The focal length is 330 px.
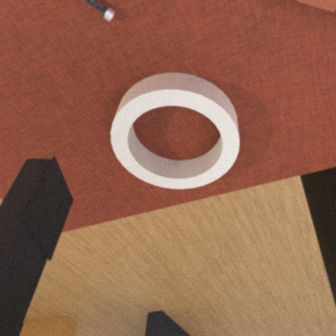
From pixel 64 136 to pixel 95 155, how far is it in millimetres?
31

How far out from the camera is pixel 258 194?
4.342ft

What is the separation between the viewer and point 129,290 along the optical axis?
2029mm

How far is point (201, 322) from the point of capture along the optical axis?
2.316 metres

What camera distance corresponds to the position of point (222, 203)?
1.384m

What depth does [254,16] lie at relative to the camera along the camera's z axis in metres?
0.209

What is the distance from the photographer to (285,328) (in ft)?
7.514

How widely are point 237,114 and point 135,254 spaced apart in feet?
5.137

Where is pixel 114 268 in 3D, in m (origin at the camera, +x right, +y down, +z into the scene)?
(-0.294, 0.558, 1.852)

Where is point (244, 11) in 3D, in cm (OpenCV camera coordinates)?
(5.0, -10.1, 20.8)

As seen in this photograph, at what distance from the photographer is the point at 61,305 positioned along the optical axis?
225.9 centimetres

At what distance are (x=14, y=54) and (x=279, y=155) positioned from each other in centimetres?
22.7

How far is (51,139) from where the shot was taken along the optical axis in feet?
0.991

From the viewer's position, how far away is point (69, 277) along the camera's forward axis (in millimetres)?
1967

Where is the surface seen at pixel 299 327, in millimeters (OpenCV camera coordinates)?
(937, 1138, 2256)
